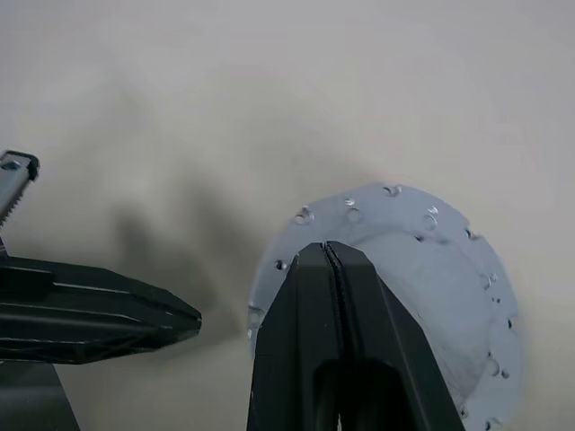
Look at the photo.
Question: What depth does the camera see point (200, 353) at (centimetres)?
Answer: 14.2

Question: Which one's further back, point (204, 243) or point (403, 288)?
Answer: point (204, 243)

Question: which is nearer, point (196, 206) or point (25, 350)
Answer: point (25, 350)

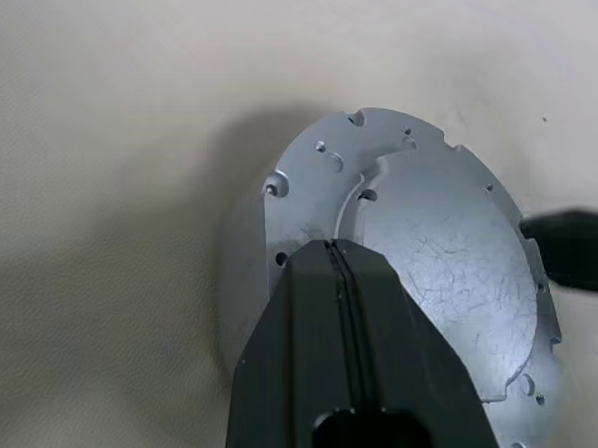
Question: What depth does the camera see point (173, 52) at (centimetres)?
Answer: 13.9

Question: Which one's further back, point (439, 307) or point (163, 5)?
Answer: point (163, 5)

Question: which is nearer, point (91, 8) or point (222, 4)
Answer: point (91, 8)

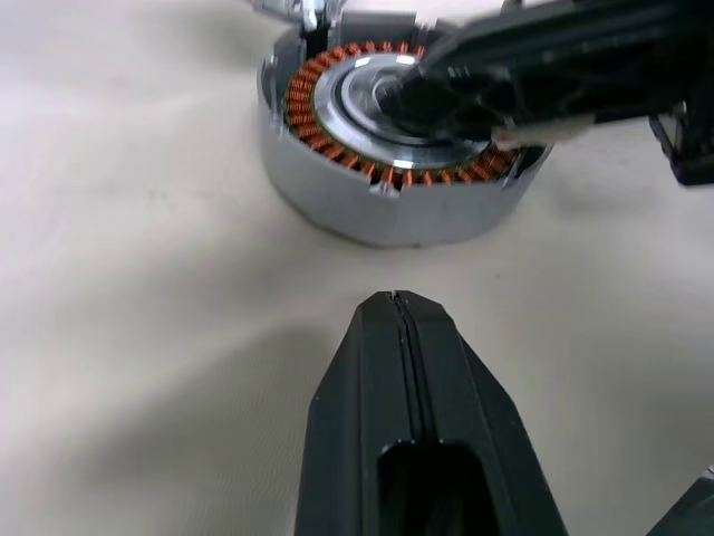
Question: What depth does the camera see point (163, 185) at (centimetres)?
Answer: 13.9

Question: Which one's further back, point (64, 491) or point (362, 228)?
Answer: point (362, 228)

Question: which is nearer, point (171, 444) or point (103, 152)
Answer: point (171, 444)

